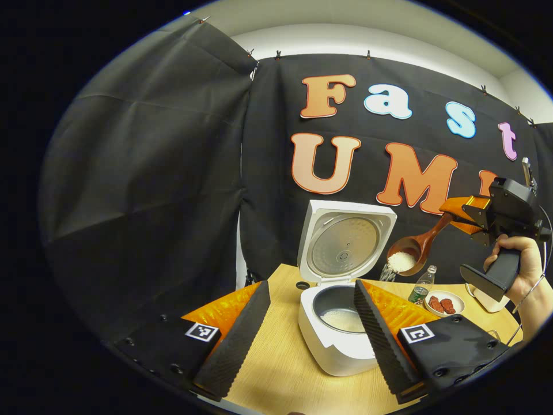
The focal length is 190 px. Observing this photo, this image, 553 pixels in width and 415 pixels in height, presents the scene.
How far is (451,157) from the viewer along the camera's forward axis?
0.515 metres

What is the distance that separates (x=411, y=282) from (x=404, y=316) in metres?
0.924

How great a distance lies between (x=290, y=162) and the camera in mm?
885

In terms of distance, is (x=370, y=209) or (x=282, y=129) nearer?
(x=370, y=209)

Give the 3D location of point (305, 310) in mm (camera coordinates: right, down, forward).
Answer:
(54, 268, 356)

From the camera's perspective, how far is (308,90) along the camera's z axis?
2.473 feet

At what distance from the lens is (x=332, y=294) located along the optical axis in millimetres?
433

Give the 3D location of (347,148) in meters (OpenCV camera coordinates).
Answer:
(0.303, -0.300, 0.729)

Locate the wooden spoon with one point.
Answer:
[417,249]

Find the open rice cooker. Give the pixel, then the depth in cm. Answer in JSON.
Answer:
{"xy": [341, 323], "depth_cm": 40.1}

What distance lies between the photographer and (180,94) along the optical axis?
0.506m

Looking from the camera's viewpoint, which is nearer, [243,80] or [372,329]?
[372,329]

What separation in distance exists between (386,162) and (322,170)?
291mm

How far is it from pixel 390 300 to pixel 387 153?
0.772 metres

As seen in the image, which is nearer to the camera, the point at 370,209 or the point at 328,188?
the point at 370,209

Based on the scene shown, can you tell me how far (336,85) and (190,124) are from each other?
70.2 centimetres

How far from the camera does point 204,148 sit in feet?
2.347

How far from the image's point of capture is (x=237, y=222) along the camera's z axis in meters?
1.005

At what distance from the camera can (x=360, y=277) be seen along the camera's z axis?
79.7 cm
